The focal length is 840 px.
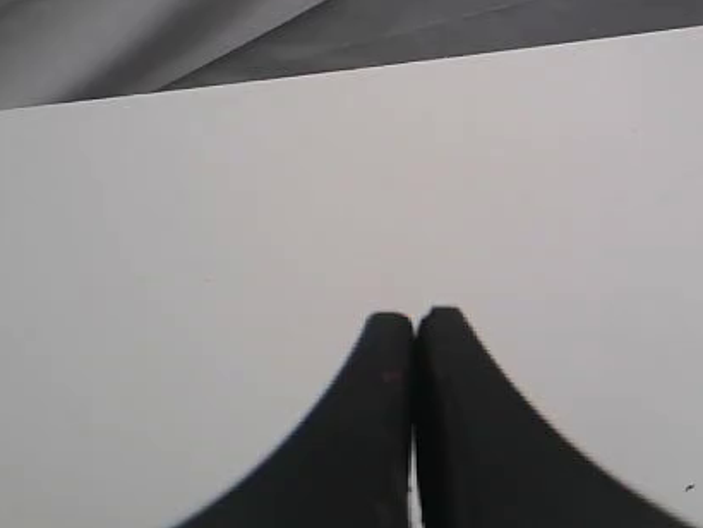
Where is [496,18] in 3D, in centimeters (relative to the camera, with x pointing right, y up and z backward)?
(21.3, 36.2, -120.6)

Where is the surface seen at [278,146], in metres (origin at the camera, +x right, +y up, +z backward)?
(-0.052, 0.084, -0.599)

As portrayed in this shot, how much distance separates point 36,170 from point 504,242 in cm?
35.6

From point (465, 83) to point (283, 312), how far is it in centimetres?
27.0

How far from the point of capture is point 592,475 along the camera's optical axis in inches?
3.03

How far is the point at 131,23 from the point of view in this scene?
1.139 meters

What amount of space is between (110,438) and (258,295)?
0.106 metres

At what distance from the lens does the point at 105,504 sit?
37.6 centimetres

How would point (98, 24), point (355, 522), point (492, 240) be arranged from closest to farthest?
point (355, 522) < point (492, 240) < point (98, 24)

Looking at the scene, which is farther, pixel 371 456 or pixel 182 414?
pixel 182 414

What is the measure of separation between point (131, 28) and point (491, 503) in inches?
45.94

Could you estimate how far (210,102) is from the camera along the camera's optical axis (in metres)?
0.677

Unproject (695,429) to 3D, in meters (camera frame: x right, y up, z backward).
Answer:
(0.140, -0.067, -0.346)

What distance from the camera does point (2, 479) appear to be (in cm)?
39.7

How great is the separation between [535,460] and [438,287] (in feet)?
1.207

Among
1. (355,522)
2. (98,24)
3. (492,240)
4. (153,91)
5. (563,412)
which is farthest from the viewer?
(153,91)

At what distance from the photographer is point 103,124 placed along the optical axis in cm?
67.4

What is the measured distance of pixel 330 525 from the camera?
69 millimetres

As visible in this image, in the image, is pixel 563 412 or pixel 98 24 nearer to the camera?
pixel 563 412

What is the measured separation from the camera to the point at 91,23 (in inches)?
45.02

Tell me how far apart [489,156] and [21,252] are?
0.299m

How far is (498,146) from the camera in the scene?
1.794ft

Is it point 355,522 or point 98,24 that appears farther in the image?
point 98,24
